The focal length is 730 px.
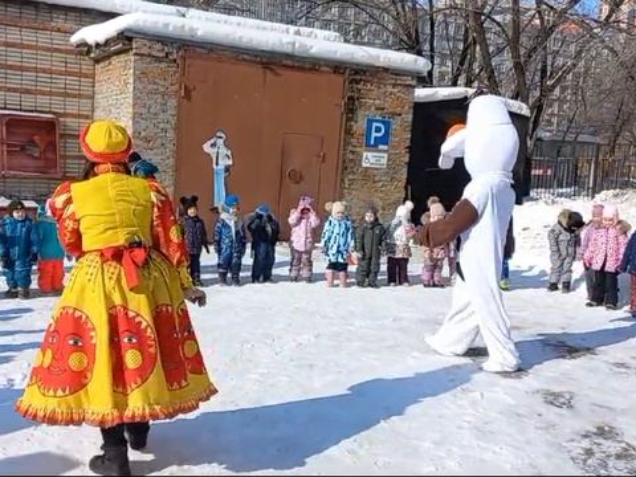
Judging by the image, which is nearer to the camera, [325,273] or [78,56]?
[325,273]

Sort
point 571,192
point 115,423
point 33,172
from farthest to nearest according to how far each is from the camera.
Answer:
point 571,192
point 33,172
point 115,423

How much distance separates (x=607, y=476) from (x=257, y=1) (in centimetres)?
2769

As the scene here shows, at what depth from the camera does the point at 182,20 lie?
12.3m

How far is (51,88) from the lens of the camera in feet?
43.9

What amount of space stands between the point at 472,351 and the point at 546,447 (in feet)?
6.87

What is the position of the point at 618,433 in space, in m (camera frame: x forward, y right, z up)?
(4.73, 1.90, -1.24)

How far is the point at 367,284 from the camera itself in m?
10.4

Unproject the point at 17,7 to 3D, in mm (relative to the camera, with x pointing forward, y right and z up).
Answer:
(12926, -5385, 4151)

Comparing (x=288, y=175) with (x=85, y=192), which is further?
(x=288, y=175)

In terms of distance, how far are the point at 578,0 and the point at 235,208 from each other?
14.8m

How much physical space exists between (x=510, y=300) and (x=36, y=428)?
733cm

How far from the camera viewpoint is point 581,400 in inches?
212

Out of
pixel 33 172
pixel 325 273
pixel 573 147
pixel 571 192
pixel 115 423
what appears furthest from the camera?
pixel 573 147

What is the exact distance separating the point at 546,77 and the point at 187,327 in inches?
844

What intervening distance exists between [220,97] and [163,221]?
9636 millimetres

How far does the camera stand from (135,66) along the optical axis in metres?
12.1

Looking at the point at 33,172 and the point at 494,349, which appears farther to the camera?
the point at 33,172

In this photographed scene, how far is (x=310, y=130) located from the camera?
13.8 meters

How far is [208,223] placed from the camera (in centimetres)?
1300

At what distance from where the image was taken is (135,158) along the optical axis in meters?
4.02

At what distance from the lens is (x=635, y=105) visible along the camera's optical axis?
29033mm

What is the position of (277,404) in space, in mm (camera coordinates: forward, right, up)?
(4747, -263, -1079)
